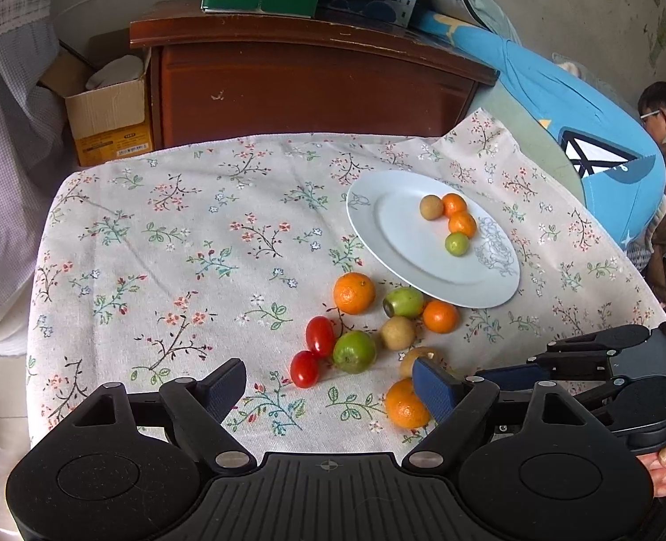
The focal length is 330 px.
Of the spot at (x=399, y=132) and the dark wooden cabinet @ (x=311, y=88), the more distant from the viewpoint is the spot at (x=399, y=132).
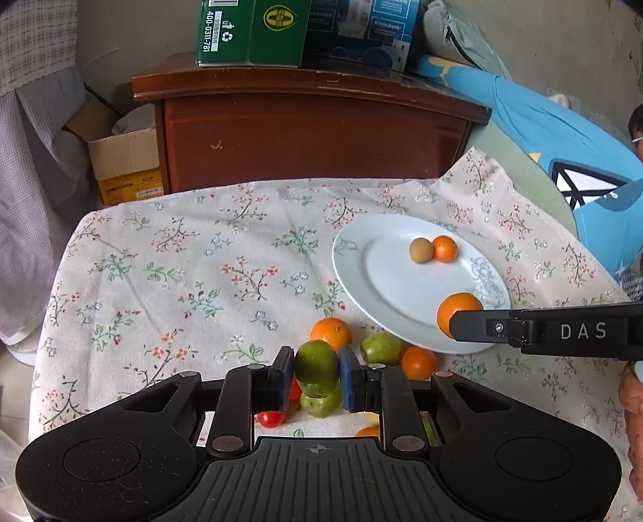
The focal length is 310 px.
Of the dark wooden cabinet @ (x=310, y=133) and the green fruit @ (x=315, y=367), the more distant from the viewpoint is the dark wooden cabinet.
